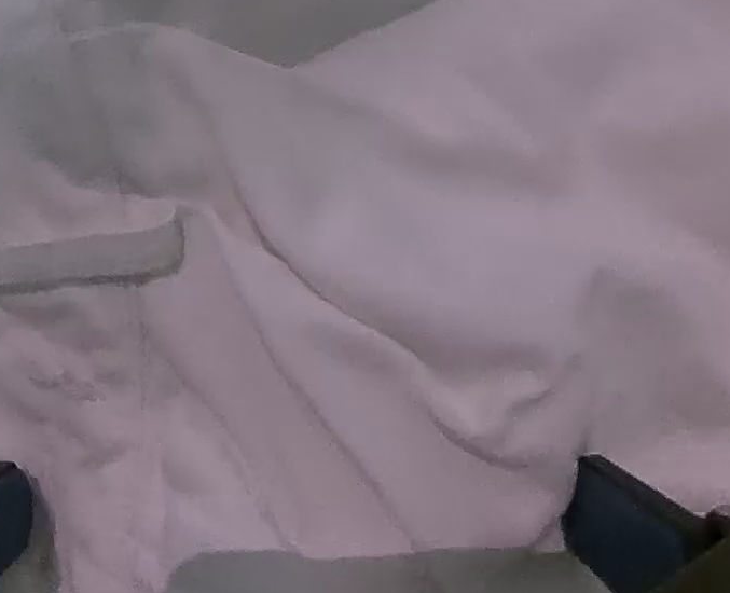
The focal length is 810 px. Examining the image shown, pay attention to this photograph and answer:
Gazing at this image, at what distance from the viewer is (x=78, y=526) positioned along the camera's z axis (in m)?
0.12

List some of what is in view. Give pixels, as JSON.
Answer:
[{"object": "white garment", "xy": [512, 141]}]

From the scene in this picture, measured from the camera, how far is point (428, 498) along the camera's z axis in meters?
0.12

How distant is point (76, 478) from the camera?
12.3 cm

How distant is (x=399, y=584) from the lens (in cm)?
12.3
